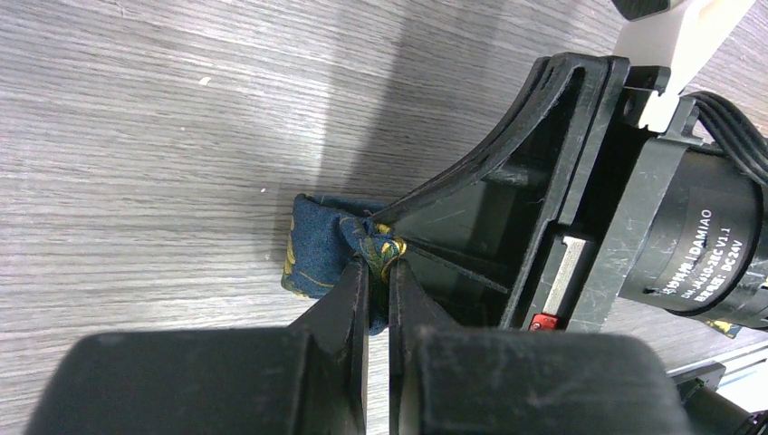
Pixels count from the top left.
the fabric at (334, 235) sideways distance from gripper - left 1.5 centimetres
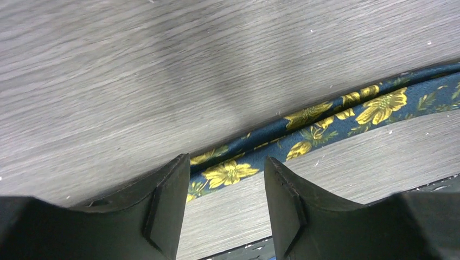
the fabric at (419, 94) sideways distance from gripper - right 15.3 centimetres
